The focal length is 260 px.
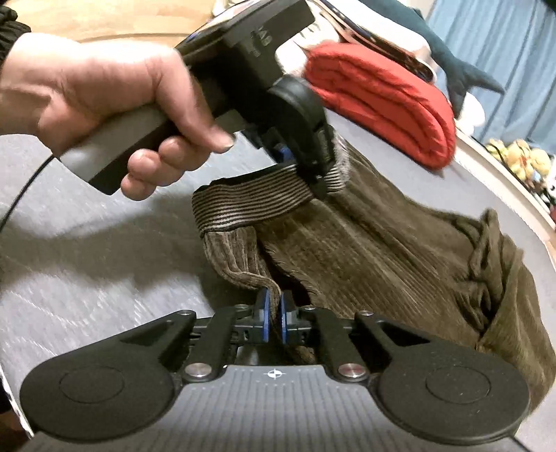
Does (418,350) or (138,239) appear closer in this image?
(418,350)

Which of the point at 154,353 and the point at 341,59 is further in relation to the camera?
the point at 341,59

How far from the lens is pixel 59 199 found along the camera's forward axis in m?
0.200

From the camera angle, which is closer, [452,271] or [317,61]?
[452,271]

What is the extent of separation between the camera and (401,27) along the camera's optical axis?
2.046ft

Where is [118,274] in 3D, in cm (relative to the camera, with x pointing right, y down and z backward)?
(-12.8, 3.3, -17.6)

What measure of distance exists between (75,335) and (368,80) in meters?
0.881

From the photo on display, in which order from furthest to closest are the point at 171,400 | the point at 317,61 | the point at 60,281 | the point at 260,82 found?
1. the point at 317,61
2. the point at 60,281
3. the point at 260,82
4. the point at 171,400

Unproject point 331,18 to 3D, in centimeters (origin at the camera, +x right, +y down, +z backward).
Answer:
(19.7, -80.1, -70.0)

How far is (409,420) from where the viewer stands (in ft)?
0.126

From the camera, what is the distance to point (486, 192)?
0.876 metres

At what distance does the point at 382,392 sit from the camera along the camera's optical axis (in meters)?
0.048

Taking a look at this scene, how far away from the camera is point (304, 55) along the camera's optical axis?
0.774m

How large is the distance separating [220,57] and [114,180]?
0.309 ft

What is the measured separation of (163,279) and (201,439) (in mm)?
172

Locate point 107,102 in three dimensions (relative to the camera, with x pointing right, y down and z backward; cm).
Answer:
(-9.2, -7.0, -10.3)

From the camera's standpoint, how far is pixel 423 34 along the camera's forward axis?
64.0cm

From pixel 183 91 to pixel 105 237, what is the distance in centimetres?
15.2

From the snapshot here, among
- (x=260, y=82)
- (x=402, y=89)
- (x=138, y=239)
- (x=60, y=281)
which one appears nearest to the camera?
(x=260, y=82)

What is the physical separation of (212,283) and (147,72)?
16.1cm

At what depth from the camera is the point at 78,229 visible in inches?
7.40

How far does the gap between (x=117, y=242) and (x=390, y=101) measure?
2.634ft

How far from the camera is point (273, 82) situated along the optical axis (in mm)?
133
